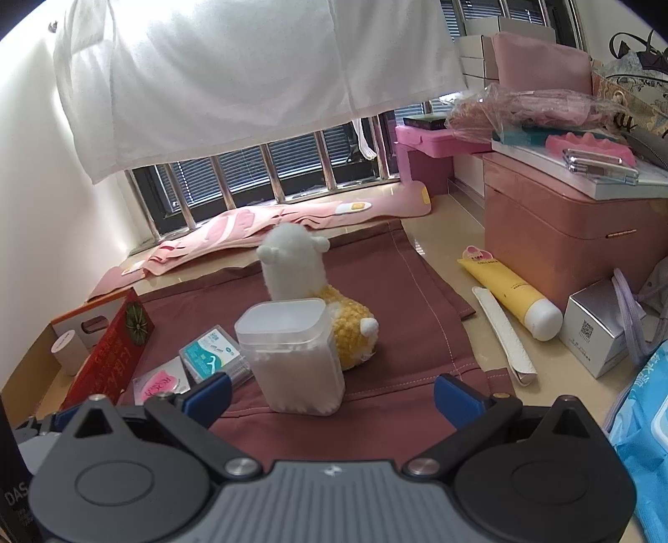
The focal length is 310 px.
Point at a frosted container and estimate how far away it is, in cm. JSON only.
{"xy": [286, 340], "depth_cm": 20.3}
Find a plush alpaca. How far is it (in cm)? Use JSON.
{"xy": [291, 255], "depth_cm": 24.7}
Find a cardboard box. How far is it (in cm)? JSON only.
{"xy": [483, 68], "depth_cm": 40.6}
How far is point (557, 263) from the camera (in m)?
0.22
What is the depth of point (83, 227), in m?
0.63
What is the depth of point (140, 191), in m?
0.71
